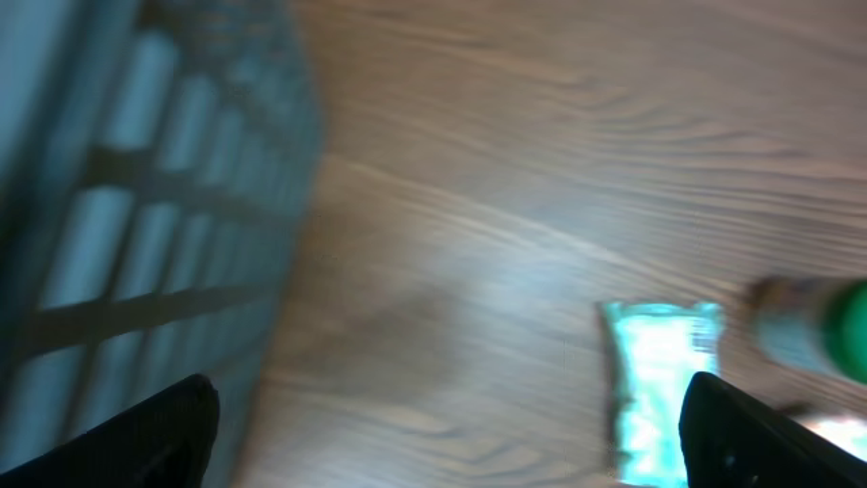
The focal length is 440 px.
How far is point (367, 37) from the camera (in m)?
0.342
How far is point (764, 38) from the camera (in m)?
0.349
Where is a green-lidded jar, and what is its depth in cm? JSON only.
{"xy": [810, 311], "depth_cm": 27.4}
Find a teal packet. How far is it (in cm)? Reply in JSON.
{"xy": [667, 334], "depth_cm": 30.7}
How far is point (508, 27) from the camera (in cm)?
34.5
